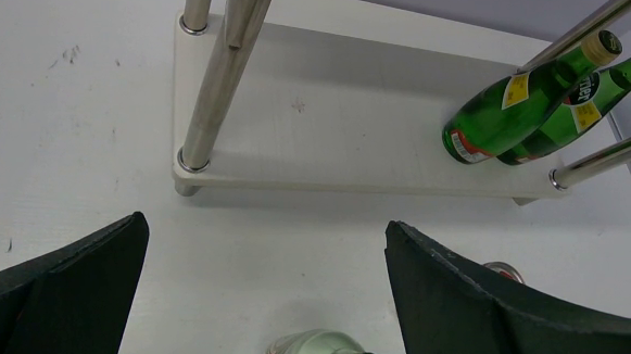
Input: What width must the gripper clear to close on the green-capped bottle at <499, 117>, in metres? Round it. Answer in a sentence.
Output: The true width of the green-capped bottle at <499, 117> is 0.05 metres.
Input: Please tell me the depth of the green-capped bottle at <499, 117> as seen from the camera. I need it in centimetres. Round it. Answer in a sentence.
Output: Measured from the camera, the green-capped bottle at <499, 117> is 43 centimetres away.
